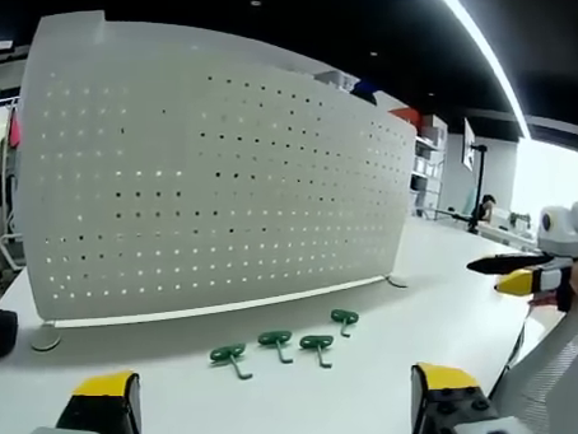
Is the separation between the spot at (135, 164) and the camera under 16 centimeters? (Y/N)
N
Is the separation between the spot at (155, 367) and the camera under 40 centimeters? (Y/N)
Y
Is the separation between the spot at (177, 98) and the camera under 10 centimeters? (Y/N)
N
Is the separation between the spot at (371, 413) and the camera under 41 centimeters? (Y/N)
Y
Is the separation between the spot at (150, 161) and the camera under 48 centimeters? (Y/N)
Y
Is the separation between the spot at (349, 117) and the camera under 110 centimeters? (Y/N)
Y
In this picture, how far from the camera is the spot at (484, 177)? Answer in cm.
433.4 centimeters
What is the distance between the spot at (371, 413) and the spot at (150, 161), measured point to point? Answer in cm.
38.0 centimeters
